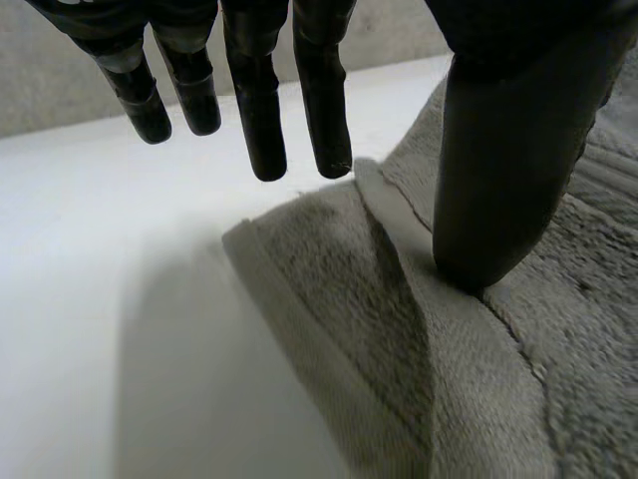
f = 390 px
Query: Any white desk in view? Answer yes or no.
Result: Yes
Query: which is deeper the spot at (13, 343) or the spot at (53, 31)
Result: spot at (53, 31)
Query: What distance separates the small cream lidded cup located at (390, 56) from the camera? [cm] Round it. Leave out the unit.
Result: No small cream lidded cup in view
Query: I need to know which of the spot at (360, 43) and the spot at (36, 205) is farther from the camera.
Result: spot at (360, 43)
